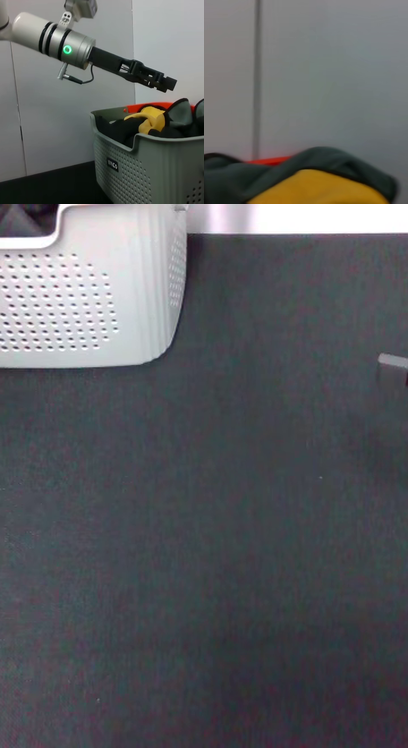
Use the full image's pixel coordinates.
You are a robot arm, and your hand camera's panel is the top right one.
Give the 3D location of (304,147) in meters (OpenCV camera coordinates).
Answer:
(-0.003, 0.067, 0.382)

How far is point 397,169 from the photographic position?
0.473 metres

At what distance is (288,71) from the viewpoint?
0.329m

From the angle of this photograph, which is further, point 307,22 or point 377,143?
point 377,143

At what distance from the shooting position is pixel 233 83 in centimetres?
32.0

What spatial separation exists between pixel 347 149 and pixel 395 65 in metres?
0.147

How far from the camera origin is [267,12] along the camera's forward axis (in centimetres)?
29.0

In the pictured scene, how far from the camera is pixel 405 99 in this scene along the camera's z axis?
39.4cm

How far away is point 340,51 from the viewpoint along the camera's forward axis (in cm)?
33.2

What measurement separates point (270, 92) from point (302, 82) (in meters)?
0.043

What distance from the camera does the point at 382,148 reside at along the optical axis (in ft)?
1.415

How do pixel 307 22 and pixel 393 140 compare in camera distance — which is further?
pixel 393 140

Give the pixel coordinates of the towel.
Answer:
(318, 182)

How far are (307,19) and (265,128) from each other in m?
0.152

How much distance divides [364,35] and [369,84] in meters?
0.069

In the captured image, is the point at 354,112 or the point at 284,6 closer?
the point at 284,6

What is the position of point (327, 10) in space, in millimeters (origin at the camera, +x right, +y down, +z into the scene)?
(25, -107, 305)

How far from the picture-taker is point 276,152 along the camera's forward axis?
0.371m
